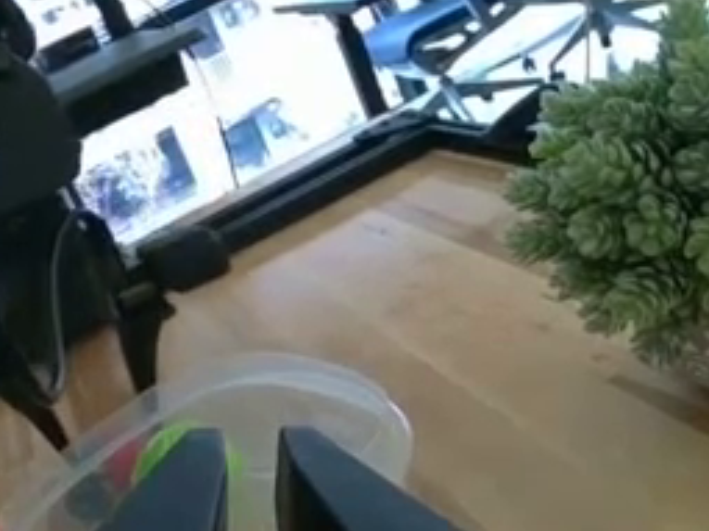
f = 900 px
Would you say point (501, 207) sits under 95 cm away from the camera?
Yes

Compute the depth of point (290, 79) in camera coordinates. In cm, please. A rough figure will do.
351 cm

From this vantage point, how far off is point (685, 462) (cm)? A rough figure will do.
37 cm

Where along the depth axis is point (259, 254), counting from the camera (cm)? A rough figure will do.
76 cm

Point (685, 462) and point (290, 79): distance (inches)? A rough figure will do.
128 in

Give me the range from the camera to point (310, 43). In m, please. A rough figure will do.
3.50 m

